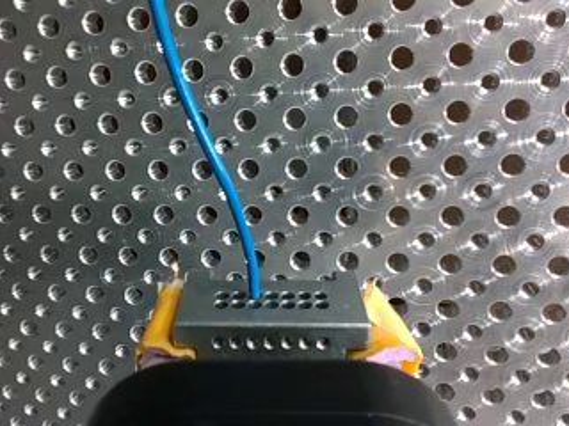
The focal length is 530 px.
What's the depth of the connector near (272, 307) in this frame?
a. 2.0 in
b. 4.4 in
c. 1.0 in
b
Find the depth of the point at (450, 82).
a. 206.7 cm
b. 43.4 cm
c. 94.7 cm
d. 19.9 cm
d
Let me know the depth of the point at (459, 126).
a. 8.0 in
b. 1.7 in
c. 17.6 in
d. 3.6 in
a
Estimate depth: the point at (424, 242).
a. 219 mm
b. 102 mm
a
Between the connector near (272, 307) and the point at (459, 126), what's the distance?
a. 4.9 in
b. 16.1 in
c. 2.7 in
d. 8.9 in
a
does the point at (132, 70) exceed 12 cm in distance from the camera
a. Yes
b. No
a
